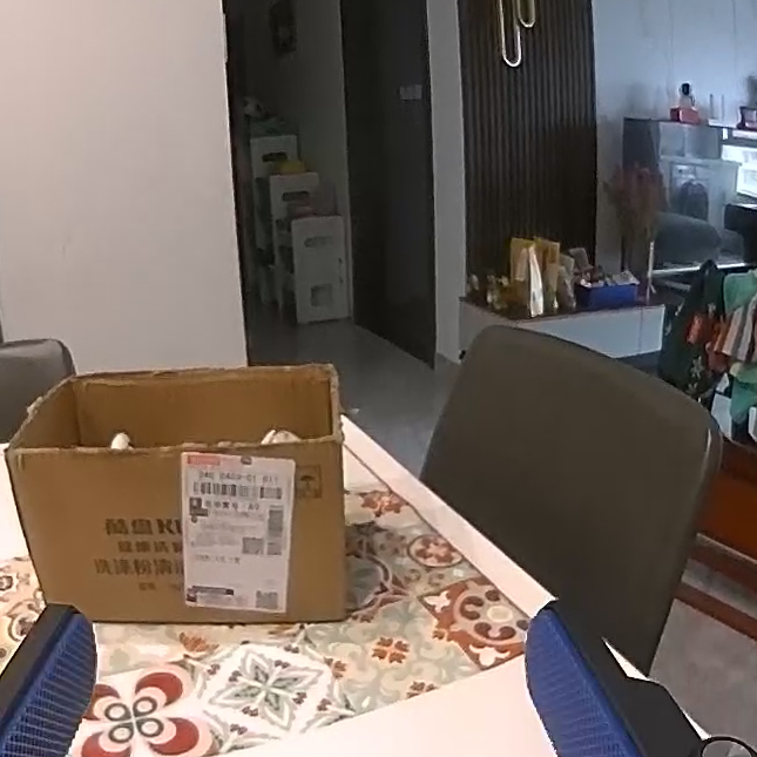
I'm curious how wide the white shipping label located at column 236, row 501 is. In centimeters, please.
7.3
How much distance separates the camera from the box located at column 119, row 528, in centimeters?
48.1
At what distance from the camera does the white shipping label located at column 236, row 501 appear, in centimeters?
46.9
